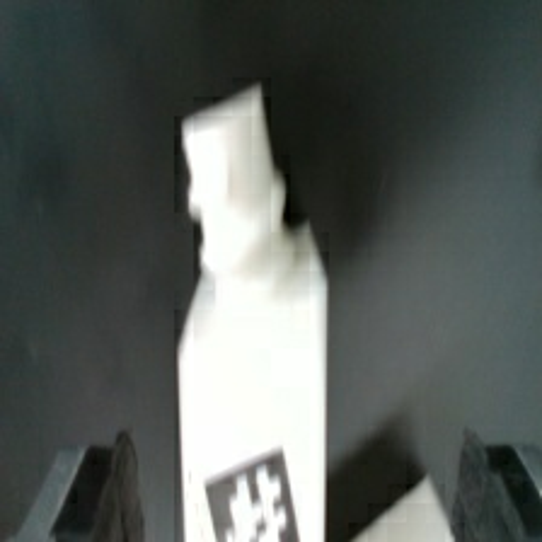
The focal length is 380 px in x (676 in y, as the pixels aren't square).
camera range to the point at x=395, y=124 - 4.5 inches
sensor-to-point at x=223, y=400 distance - 3.6 inches
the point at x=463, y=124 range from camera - 4.6 inches
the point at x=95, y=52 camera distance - 4.3 inches
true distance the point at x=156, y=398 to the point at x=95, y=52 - 2.4 inches
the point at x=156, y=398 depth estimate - 4.9 inches
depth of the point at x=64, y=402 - 4.9 inches
